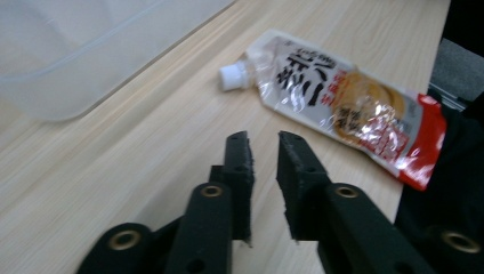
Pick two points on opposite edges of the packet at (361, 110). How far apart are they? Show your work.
True size ≈ 15.9 cm
Opposite edges: (246, 51), (439, 151)
Size in pixels = √((439 - 246)² + (151 - 51)²) = 217 px
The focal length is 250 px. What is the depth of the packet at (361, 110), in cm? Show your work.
Depth = focal length × true size / size in pixels = 250 × 15.9 / 217 = 18.3 cm
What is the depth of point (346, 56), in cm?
23.5
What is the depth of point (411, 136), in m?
0.176
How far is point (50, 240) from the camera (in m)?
0.127
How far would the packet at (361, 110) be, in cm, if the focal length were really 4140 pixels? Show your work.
Depth = focal length × true size / size in pixels = 4140 × 15.9 / 217 = 303.3 cm
